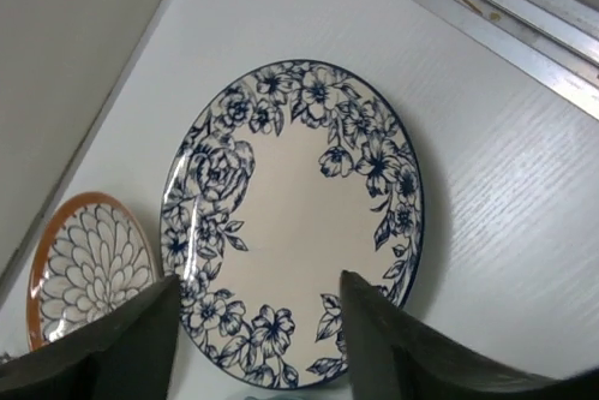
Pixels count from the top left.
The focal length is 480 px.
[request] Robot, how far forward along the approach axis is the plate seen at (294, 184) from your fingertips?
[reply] 6.0 inches.
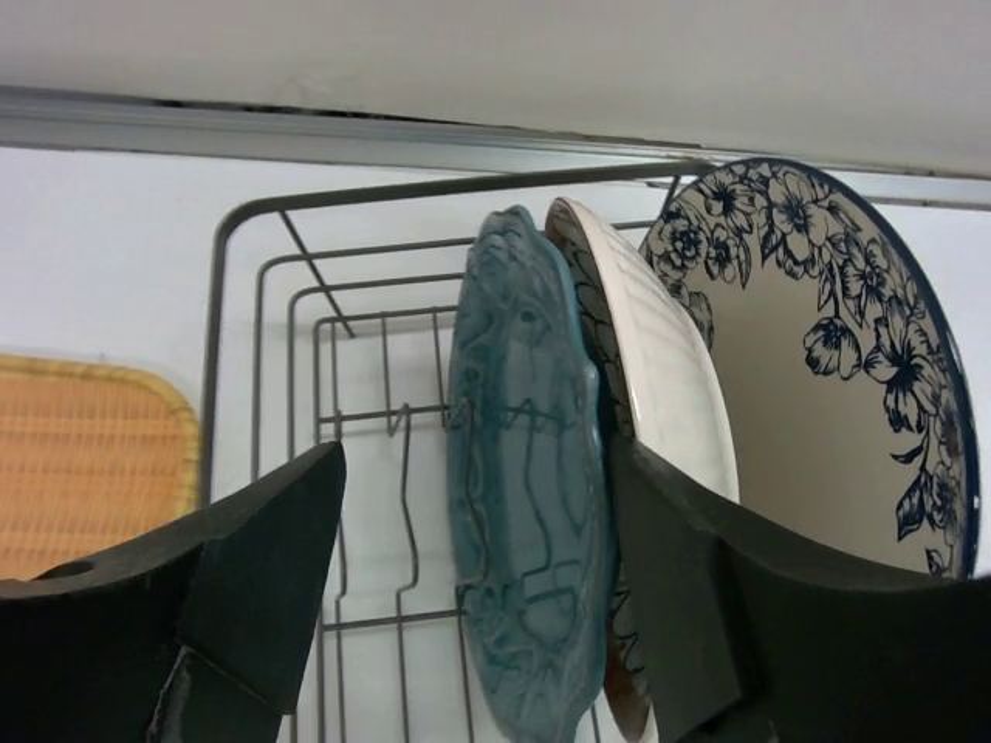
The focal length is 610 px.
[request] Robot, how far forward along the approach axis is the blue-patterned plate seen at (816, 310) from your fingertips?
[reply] 2.6 inches.
